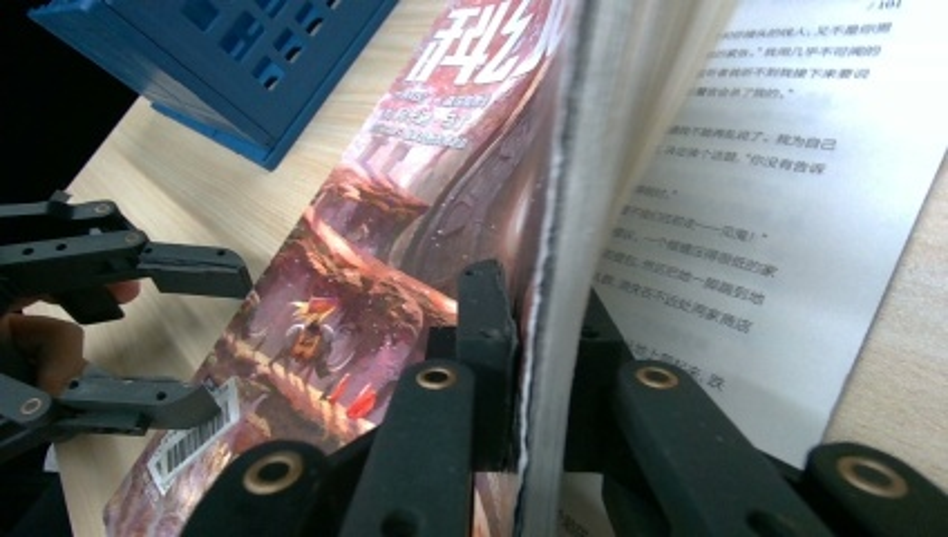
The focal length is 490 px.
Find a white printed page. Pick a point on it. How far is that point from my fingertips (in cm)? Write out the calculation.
Where the fingertips would meet: at (511, 296), depth ~ 11.2 cm
White printed page: at (761, 231), depth ~ 11.2 cm
Ahead = object depth - fingertip depth = 11.2 - 11.2 = 0.0 cm
Right of the fingertips ~ 5.8 cm
Down from the fingertips ~ -1.5 cm
Straight-line distance = sqrt(ahead**2 + right**2 + down**2) = sqrt(0.0**2 + 5.8**2 + (-1.5)**2) = 6.0 cm
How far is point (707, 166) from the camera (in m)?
0.13
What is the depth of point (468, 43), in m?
0.21
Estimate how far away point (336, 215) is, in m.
0.20
